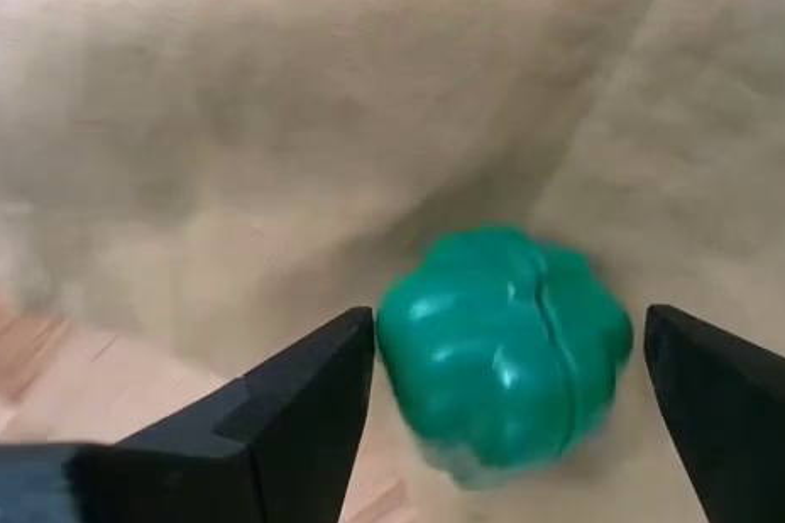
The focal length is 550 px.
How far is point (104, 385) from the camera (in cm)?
16.4
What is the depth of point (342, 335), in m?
0.090
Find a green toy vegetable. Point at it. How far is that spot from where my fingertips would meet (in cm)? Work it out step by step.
Where the fingertips would meet: at (517, 327), depth ≈ 10.9 cm
Green toy vegetable: at (503, 351), depth ≈ 9.1 cm
Ahead = object depth - fingertip depth = 9.1 - 10.9 = -1.8 cm
Right of the fingertips ≈ -0.4 cm
Down from the fingertips ≈ 0.1 cm
Straight-line distance = sqrt(ahead^2 + right^2 + down^2) = sqrt((-1.8)^2 + (-0.4)^2 + 0.1^2) = 1.8 cm
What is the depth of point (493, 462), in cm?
9.3
